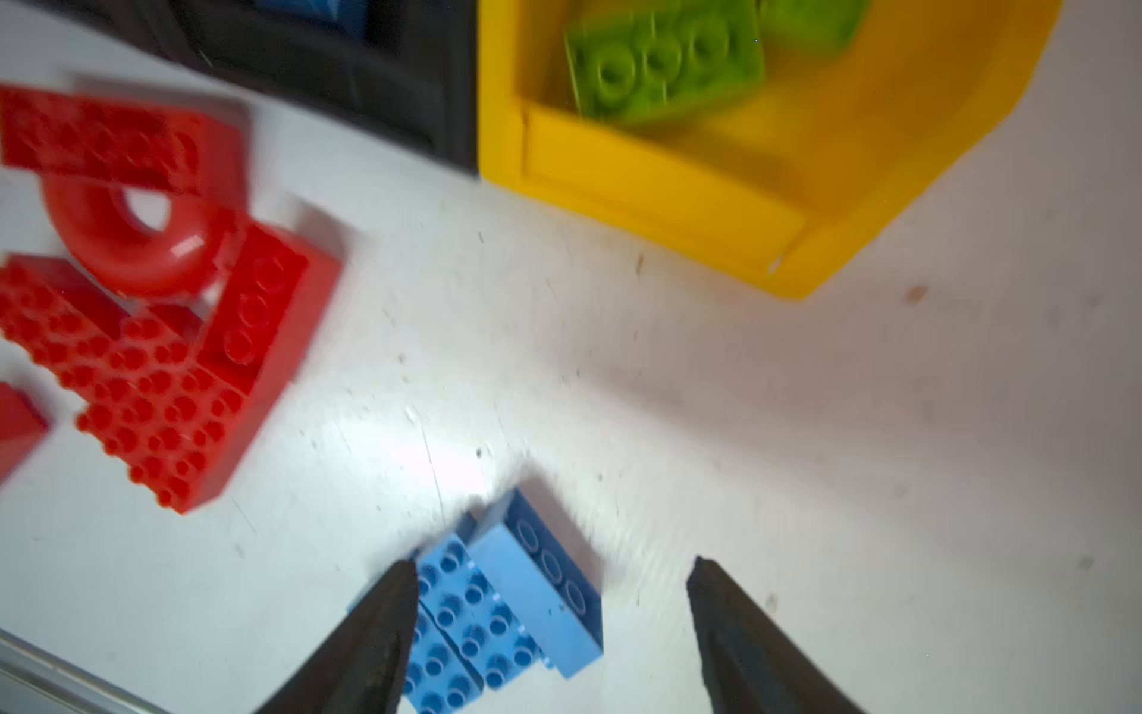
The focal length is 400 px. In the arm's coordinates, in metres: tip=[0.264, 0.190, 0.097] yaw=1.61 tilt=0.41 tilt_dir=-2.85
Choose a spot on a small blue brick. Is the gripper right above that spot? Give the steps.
Small blue brick: at (537, 578)
Where the gripper would land: (571, 459)
Offset right in the image ≈ -0.012 m
Offset up in the image ≈ -0.037 m
Image right, in the arm's axes = (cos(yaw), sin(yaw)) = (cos(1.61), sin(1.61)) = (-0.039, 0.999)
Image up, in the arm's axes = (-sin(yaw), cos(yaw)) = (-0.999, -0.039)
Move = offset right · image right + offset up · image up = -0.012 · (-0.039, 0.999) + (-0.037) · (-0.999, -0.039) = (0.037, -0.011) m
New position = tip + move = (0.264, 0.190) + (0.037, -0.011) = (0.301, 0.179) m
Length of the move = √(0.037² + (-0.011)²) = 0.039 m
Lined up (within 0.02 m)? 0.039 ≥ 0.02, so no
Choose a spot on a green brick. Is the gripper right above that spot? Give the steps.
Green brick: at (660, 63)
Where the gripper would land: (571, 459)
Offset right in the image ≈ 0.034 m
Offset up in the image ≈ 0.144 m
Image right, in the arm's axes = (cos(yaw), sin(yaw)) = (cos(1.61), sin(1.61)) = (-0.039, 0.999)
Image up, in the arm's axes = (-sin(yaw), cos(yaw)) = (-0.999, -0.039)
Move = offset right · image right + offset up · image up = 0.034 · (-0.039, 0.999) + 0.144 · (-0.999, -0.039) = (-0.145, 0.028) m
New position = tip + move = (0.264, 0.190) + (-0.145, 0.028) = (0.119, 0.218) m
Length of the move = √((-0.145)² + 0.028²) = 0.148 m
Lined up (within 0.02 m)? 0.148 ≥ 0.02, so no
